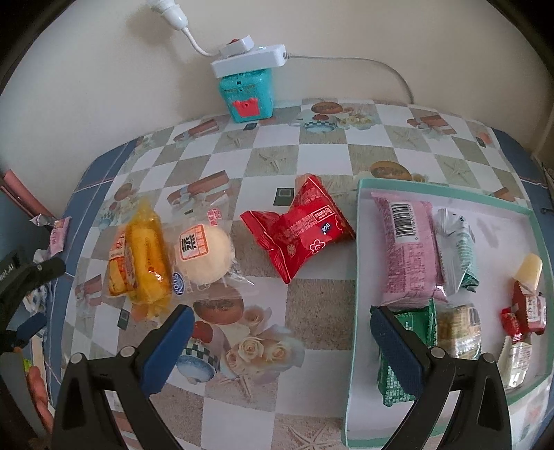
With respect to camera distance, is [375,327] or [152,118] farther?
[152,118]

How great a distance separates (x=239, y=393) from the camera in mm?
150

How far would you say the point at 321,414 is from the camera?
0.432 feet

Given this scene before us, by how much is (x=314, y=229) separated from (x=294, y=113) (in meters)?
0.26

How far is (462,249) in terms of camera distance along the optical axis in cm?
11.9

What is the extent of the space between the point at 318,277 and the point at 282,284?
0.108ft

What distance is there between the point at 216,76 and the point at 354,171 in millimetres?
266

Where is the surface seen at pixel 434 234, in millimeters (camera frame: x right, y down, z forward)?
(128, -8, 143)

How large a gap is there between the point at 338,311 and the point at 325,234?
0.217ft

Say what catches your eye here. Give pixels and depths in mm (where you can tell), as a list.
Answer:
- teal toy box [247,98]: 275 mm
- round white bun [206,258]: 174 mm
- tablecloth [322,294]: 179 mm
- white power strip [249,59]
- tray [365,288]: 171 mm

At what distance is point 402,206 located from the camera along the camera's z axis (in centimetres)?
16.1

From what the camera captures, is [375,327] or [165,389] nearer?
[375,327]

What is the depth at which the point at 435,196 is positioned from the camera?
183mm

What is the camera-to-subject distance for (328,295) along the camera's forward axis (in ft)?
0.58

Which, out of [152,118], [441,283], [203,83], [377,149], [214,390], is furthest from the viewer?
[152,118]

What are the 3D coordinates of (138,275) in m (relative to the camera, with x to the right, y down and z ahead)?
(-0.124, 0.027, 0.155)

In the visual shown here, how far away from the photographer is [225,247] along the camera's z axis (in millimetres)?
184

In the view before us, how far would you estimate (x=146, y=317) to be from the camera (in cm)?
19.4
